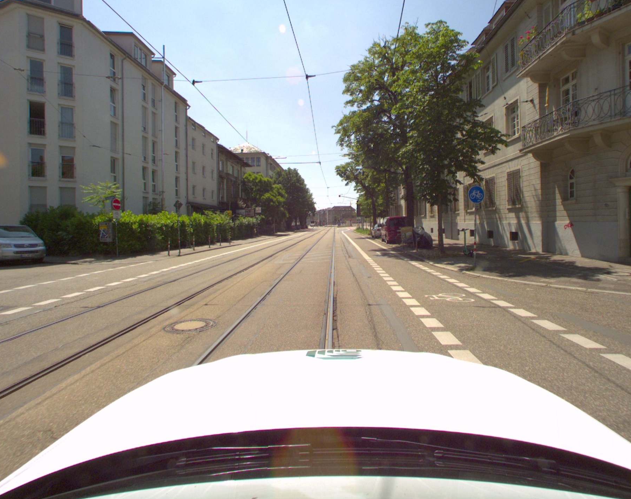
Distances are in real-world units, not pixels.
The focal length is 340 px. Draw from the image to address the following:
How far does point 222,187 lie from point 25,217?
32.5 metres

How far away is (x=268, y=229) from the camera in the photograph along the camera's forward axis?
57602 mm

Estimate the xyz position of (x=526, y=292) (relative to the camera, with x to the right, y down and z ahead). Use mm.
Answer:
(4838, 947, 7678)

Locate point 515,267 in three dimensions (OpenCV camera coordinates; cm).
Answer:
(693, 58, 1152)

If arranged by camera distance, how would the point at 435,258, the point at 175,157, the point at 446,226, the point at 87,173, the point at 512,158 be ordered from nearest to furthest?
1. the point at 435,258
2. the point at 512,158
3. the point at 87,173
4. the point at 446,226
5. the point at 175,157

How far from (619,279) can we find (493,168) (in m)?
10.9

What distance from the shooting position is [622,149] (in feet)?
34.4

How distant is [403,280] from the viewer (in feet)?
29.7

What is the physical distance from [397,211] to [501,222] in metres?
29.3

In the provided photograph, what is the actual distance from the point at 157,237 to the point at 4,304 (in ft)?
47.5

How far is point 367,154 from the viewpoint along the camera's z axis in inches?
755

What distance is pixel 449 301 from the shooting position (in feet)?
21.6

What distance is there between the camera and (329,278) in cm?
976

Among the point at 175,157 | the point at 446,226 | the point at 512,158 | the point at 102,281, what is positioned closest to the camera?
the point at 102,281

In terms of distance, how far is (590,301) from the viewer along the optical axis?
6.70 m

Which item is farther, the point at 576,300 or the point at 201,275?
the point at 201,275

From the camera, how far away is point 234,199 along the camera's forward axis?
178 feet

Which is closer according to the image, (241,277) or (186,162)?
(241,277)

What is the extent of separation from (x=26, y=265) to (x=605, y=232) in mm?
23901

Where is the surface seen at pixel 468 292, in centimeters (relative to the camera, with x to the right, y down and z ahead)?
(339, 92, 747)

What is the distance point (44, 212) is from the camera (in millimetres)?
22251

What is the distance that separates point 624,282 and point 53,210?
87.0ft

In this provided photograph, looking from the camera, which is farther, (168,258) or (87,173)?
(87,173)
